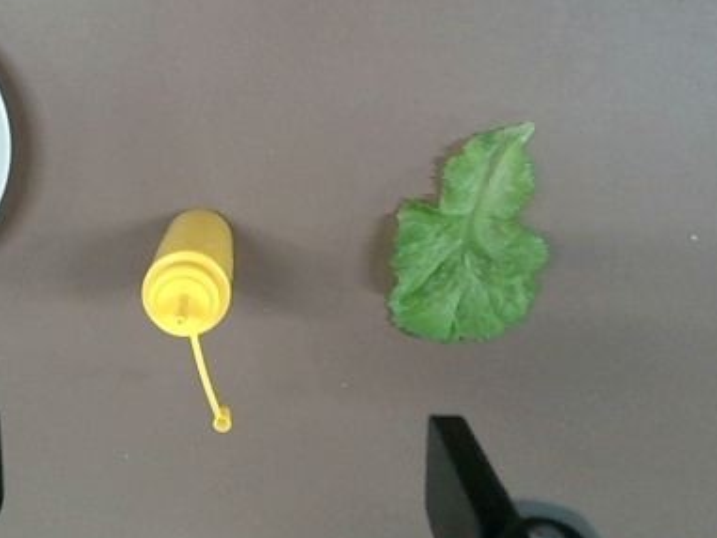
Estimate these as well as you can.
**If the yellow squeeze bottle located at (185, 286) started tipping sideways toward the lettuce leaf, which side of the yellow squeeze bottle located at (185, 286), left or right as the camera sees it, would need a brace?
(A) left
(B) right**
(B)

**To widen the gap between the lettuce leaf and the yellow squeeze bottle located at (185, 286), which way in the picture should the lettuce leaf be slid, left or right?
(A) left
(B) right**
(B)

